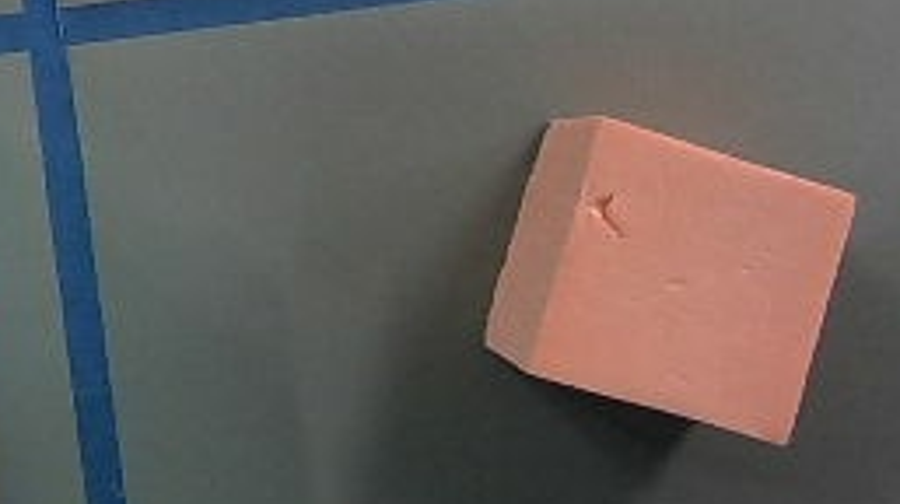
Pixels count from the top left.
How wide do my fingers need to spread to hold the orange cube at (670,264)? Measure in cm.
7.5 cm.
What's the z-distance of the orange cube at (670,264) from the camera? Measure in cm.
36.6 cm.
